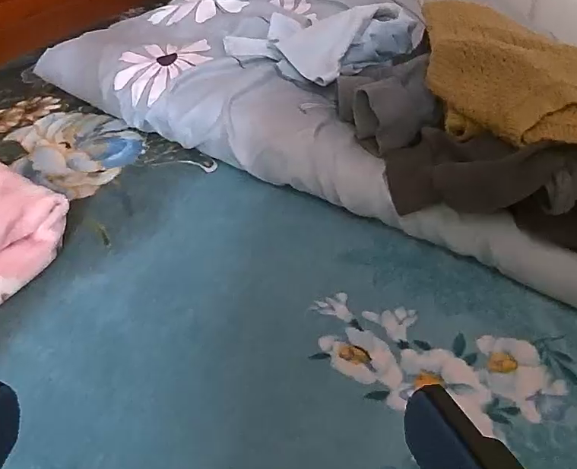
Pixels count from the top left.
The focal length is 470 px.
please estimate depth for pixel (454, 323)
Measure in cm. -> The depth is 39.0 cm.
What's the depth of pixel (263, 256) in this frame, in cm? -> Close to 42.9 cm.
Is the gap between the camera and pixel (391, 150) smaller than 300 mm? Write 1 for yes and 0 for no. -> 0
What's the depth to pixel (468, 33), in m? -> Maybe 0.468 m.
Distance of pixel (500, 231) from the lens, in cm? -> Roughly 41.8 cm from the viewpoint.
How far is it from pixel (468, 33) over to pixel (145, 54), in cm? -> Roughly 40.9 cm.
